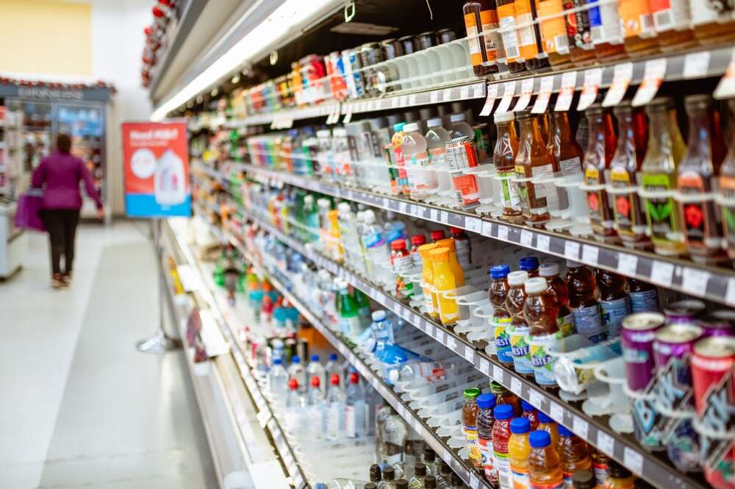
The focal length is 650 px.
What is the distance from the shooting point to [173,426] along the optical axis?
4.21 metres

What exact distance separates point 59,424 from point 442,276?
3.17 metres

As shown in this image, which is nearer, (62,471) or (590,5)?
(590,5)

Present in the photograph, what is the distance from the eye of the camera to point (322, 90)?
130 inches

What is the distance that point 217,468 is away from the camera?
3305 mm

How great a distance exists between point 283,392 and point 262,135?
2.39 metres

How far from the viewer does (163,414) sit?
439 centimetres

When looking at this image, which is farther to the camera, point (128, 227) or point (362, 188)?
point (128, 227)

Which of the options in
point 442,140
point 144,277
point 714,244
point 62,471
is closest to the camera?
point 714,244

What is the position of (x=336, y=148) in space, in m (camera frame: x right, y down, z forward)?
(-0.16, -0.49, 3.29)

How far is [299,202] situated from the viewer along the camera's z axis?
4242 millimetres

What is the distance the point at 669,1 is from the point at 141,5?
49.0ft

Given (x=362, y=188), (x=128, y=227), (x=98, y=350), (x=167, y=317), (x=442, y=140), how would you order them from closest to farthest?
(x=442, y=140), (x=362, y=188), (x=98, y=350), (x=167, y=317), (x=128, y=227)

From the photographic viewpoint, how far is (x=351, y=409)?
312 centimetres

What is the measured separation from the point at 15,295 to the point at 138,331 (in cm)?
230

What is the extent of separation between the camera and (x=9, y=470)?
11.9ft

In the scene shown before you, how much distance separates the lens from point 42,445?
12.9 feet

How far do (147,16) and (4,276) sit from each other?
8.21m

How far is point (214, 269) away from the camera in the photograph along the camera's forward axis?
658 centimetres

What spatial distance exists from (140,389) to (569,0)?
14.1ft

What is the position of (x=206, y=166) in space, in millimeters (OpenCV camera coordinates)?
(-2047, -989, 8227)

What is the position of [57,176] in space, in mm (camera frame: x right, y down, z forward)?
(-3786, -826, 7922)

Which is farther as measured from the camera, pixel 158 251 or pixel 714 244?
pixel 158 251
